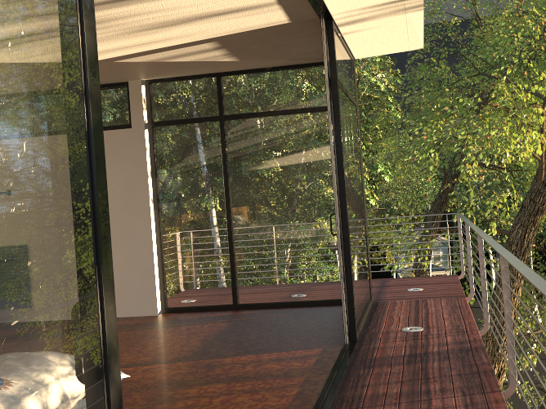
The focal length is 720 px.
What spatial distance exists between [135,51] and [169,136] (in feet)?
8.07

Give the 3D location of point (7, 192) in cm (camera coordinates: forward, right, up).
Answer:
(106, -38, 2)

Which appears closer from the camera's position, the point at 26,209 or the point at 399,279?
the point at 26,209

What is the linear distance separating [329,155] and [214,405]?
12.0 feet

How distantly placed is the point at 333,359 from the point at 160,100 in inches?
149

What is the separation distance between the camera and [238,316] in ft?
23.6

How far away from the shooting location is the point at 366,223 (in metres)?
7.20

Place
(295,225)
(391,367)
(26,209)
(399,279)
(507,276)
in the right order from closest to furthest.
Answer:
(26,209)
(507,276)
(391,367)
(295,225)
(399,279)

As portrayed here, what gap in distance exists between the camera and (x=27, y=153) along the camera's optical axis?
111 centimetres

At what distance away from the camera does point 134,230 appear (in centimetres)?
767

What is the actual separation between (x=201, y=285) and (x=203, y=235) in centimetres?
52

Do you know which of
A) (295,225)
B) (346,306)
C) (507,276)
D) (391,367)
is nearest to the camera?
(507,276)

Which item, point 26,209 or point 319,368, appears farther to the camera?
point 319,368

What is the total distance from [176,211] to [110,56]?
2.69 metres

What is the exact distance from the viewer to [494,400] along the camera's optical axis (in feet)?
12.4

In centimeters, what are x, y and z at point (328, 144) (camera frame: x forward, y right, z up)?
(733, 56, 61)

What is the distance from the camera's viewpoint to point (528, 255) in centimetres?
975

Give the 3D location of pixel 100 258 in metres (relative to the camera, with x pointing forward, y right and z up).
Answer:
(1.32, -0.31, -0.10)

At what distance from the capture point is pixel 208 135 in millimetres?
7588

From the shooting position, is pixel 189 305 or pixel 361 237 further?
pixel 189 305

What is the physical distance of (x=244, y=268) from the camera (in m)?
7.55

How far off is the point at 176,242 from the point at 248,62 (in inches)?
85.8

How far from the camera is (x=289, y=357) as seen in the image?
5.20 metres
